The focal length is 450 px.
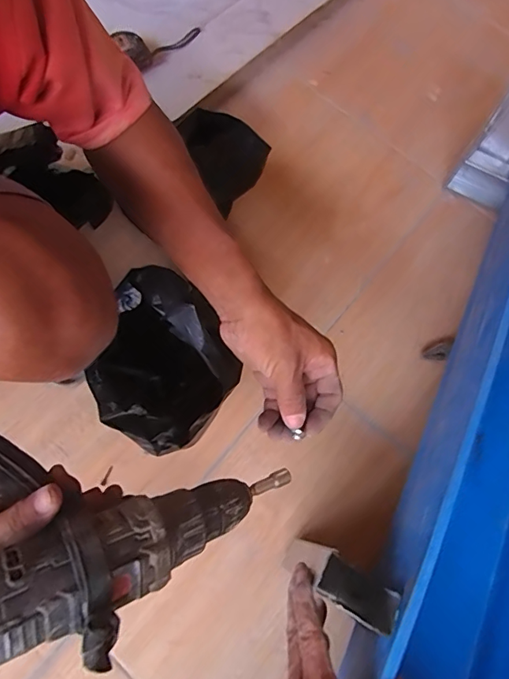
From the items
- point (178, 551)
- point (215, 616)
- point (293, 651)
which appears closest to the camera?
point (178, 551)

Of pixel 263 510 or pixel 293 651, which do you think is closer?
pixel 293 651

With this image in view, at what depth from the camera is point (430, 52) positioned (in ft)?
2.566

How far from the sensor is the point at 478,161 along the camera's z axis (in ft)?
2.215

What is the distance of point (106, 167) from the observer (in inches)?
15.75

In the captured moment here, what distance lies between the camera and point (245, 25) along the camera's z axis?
0.747 metres

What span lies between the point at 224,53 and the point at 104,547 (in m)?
0.753

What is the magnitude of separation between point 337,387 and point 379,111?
22.61 inches

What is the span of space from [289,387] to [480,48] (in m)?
0.826

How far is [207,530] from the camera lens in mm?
321

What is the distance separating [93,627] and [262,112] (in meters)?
0.730

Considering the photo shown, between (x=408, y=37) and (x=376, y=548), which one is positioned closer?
(x=376, y=548)

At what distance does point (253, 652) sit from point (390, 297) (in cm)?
47.3

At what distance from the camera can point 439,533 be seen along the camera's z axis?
1.382ft

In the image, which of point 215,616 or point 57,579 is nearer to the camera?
point 57,579

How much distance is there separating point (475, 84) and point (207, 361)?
72.3cm

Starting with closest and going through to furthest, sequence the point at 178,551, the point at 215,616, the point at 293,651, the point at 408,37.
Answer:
the point at 178,551 → the point at 293,651 → the point at 215,616 → the point at 408,37

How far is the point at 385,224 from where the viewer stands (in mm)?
698

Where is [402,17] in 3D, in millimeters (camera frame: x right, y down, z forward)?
(281, -609, 795)

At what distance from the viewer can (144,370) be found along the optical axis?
1.642 ft

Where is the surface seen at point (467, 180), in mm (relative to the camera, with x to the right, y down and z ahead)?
(345, -259, 708)

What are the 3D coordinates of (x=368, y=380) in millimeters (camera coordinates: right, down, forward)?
(164, 55, 657)

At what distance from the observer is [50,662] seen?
52.8 cm
